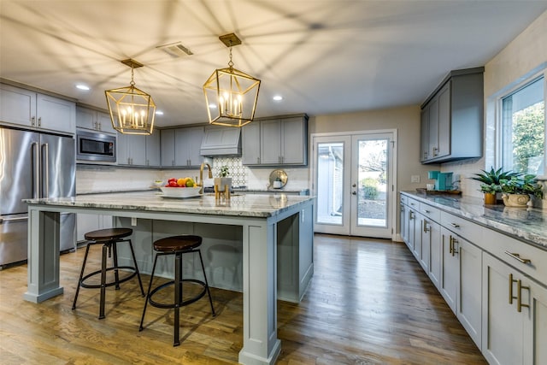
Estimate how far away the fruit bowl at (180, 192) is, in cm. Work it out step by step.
Edge pixels: (161, 192), (200, 192)
True span ≈ 36.3 cm
Apparent span = 200 − 161 = 39 px
Focal length ≈ 250 px
Depth = focal length × true span / apparent span = 250 × 36.3 / 39 = 232.7 cm
